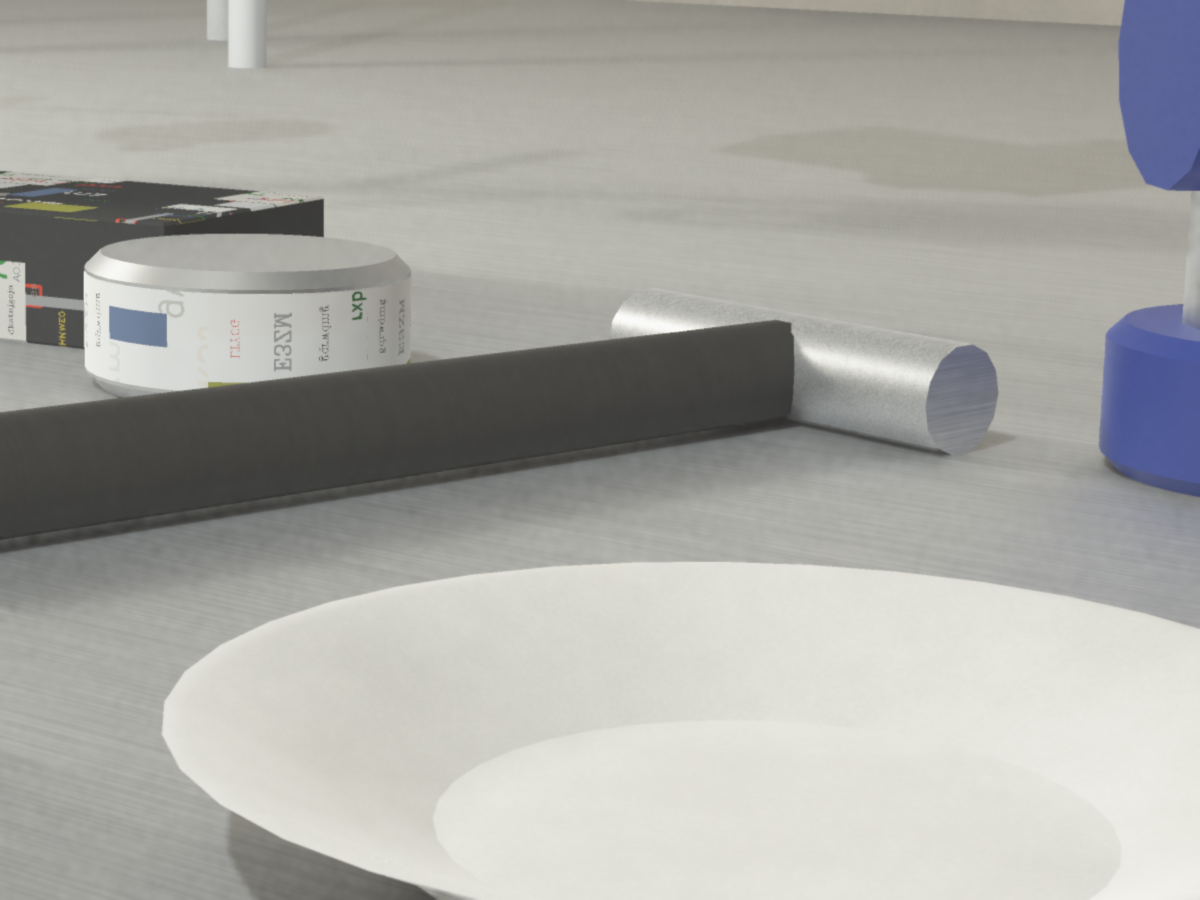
Query: Distance from the can at <241, 310> to the hammer at <489, 411>?
a) 20 cm
b) 10 cm
c) 43 cm
Result: b
Query: Which is the more distant of the hammer at <489, 411> and the point at <885, 254>?
a) the point at <885, 254>
b) the hammer at <489, 411>
Result: a
Query: How far does the can at <241, 310> lie from the point of view of this shot?
a) 67 cm
b) 31 cm
Result: a
Query: Is it the point at <432, 837> or the point at <579, 190> that's closer to the camera?
a) the point at <432, 837>
b) the point at <579, 190>
Result: a
Query: I need to know which of the point at <766, 395> and the point at <65, 500> is farther from the camera.
a) the point at <65, 500>
b) the point at <766, 395>
Result: b
Query: Depth of the point at <331, 127> from the viewer?
a) 316 cm
b) 72 cm
c) 151 cm
d) 34 cm
Result: c
